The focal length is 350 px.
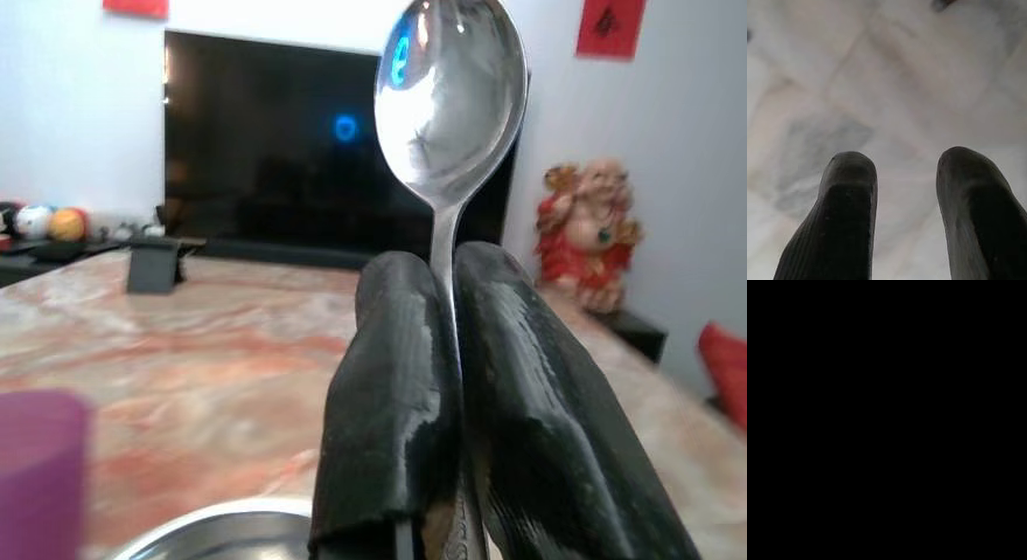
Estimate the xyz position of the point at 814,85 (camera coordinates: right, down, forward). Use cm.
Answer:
(-14.6, -10.8, 70.4)

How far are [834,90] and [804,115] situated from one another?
7.9 centimetres

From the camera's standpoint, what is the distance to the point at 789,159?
69.8 centimetres

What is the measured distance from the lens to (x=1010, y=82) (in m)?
0.63

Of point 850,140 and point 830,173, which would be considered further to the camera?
point 850,140

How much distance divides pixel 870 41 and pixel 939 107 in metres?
0.19

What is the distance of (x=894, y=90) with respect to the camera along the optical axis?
0.66 meters

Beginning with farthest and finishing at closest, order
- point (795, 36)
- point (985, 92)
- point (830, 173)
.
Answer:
point (795, 36), point (985, 92), point (830, 173)

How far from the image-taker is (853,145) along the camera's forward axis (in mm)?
668

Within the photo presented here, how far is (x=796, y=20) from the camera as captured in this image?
75.1 centimetres

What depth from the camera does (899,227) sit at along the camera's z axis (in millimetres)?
640

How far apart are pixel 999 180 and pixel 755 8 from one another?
2.680ft

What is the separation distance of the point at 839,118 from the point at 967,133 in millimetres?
242

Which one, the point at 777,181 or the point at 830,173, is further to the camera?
the point at 777,181

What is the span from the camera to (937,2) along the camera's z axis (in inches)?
25.72

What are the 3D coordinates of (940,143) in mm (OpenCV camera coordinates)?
(96, 6, 640)

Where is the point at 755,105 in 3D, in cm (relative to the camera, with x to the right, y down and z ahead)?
(-27.9, -7.3, 73.8)

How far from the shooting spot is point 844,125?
67.5 centimetres

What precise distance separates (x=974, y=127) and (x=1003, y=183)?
559 mm

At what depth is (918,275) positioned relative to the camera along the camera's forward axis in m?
0.63

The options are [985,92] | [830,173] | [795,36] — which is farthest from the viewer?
[795,36]

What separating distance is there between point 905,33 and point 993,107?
0.707 feet

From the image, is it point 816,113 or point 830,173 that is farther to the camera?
point 816,113
